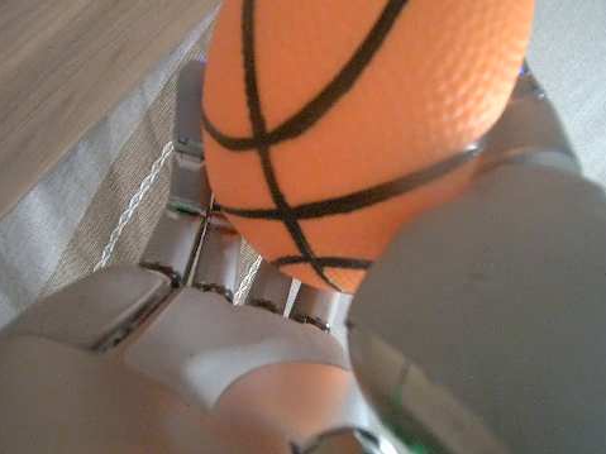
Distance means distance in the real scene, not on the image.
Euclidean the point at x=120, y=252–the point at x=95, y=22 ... 0.202 metres
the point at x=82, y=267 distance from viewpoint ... 0.294 metres
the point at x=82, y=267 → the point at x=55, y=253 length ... 0.028 metres
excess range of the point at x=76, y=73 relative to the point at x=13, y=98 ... 0.038 metres
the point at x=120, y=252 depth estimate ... 0.308 metres
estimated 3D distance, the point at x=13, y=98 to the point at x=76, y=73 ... 0.053 metres
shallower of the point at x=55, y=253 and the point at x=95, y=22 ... the point at x=95, y=22
